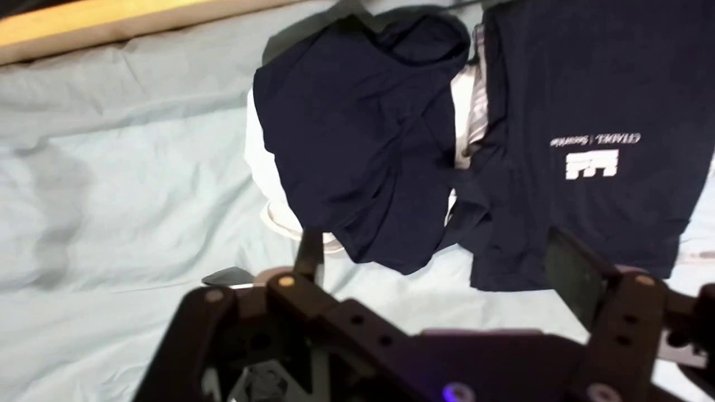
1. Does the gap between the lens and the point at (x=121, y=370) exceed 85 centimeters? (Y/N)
N
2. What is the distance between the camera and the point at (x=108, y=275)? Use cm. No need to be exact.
about 63 centimeters
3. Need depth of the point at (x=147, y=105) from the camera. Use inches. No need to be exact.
about 20 inches
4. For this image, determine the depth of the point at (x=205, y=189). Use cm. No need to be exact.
about 55 centimeters
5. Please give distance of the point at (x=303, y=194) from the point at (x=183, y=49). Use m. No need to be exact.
about 0.23 meters
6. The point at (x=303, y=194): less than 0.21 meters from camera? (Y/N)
N
